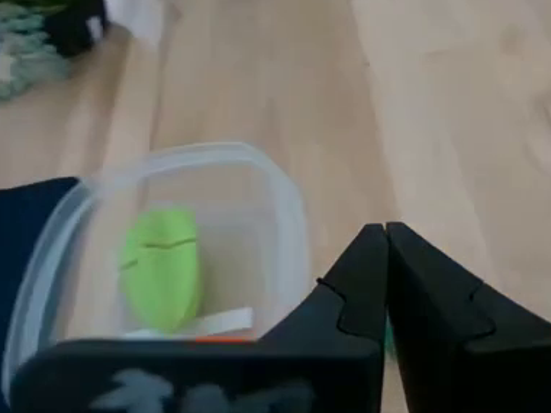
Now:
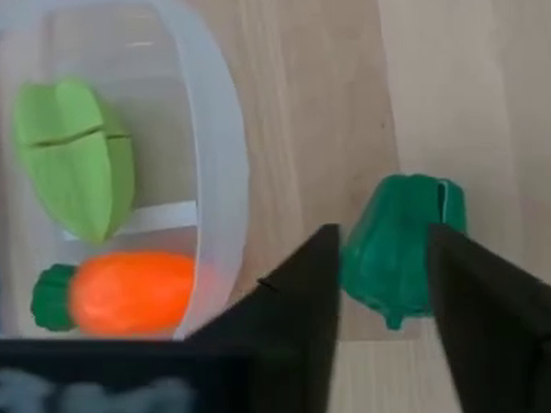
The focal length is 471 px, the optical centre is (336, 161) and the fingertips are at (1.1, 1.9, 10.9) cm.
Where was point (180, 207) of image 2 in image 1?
[237, 314]
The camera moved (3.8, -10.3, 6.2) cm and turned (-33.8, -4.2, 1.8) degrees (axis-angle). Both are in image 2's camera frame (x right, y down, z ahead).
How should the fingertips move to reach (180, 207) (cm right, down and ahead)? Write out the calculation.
In image 1: (237, 314)
Lens distortion: small
Without the rotation = (237, 314) rotated by (33.8, 4.2, -1.8) degrees = (275, 30)
Parallax in y = 30 - 207 = -177 px
Pixels from centre = 30 - 161 = -131 px
Depth = (focal length · move down - pixels from centre · move ahead) / parallax = (471 · (-10.3) - (-131) · 6.2) / (-177) = (-4851.3 - (-812.2)) / (-177) = -4039.1 / (-177) = 22.8 cm
Right of the camera = (x - centre x) · depth / focal length = (180 - 336) · 22.8 / 471 = -7.6 cm
Down from the camera = (y - centre y) · depth / focal length = (207 - 161) · 22.8 / 471 = 2.2 cm
From the fingertips = (right, down, depth) - fingertips = (-7.6, 2.2, 22.8) - (1.1, 1.9, 10.9) = (-8.7, 0.3, 11.9) cm
Between the fingers? no
